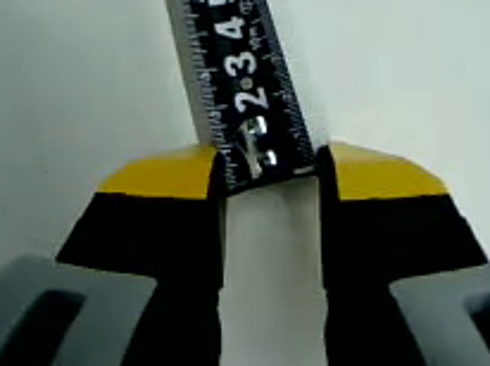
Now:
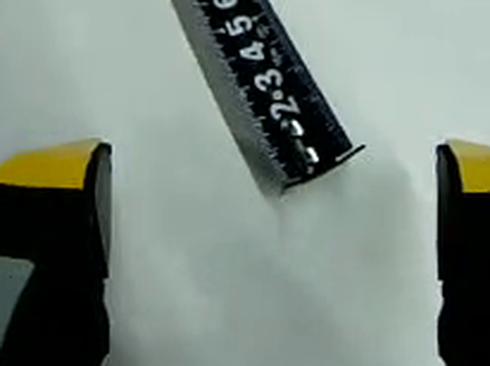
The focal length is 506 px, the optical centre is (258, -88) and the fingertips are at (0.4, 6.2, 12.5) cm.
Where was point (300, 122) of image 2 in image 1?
[266, 119]
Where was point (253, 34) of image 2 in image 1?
[234, 8]
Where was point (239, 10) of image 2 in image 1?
out of view
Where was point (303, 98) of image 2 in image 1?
[273, 93]
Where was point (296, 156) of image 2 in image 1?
[248, 159]
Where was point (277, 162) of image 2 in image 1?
[228, 160]
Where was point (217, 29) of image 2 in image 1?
out of view
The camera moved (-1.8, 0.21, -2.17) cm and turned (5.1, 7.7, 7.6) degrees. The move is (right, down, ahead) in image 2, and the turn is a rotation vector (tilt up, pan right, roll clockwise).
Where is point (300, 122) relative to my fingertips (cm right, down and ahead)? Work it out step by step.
In image 1: (266, 119)
Lens distortion: large, but it has little effect on this depth
Corrected for the turn = (266, 119) rotated by (-5.1, -7.7, -7.6) degrees = (229, 176)
Shift in x = 229 − 300 = -71 px
Pixels from centre = 229 − 258 = -29 px
Depth = (focal length × move right − pixels from centre × move ahead) ÷ shift = (506 × (-1.8) − (-29) × (-2.17)) ÷ (-71) = (-910.8 − 62.93) ÷ (-71) = -973.73 ÷ (-71) = 13.7 cm
Right of the camera ≈ 1.2 cm
Down from the camera ≈ 6.1 cm
Offset = (right, down, depth) − fingertips = (1.2, 6.1, 13.7) − (0.4, 6.2, 12.5) = (0.8, -0.1, 1.2) cm
Between the fingers? maybe
